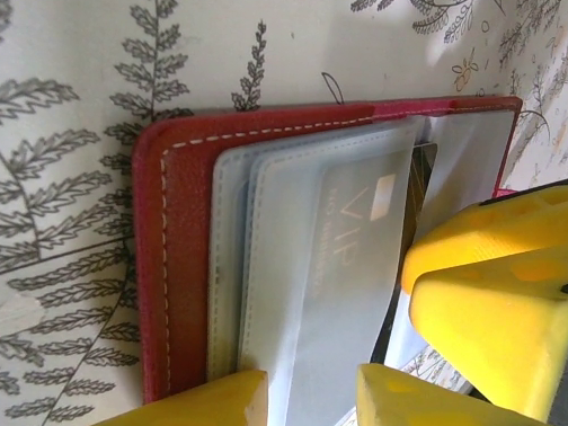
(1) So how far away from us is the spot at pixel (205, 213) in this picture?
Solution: Looks like 7.2 cm.
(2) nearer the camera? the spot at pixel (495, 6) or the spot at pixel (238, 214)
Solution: The spot at pixel (238, 214) is closest.
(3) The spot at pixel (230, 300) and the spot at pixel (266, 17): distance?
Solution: 5.0 cm
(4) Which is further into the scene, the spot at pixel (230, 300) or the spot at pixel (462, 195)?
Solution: The spot at pixel (462, 195), it's more distant.
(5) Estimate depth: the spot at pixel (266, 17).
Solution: Roughly 7.4 cm.
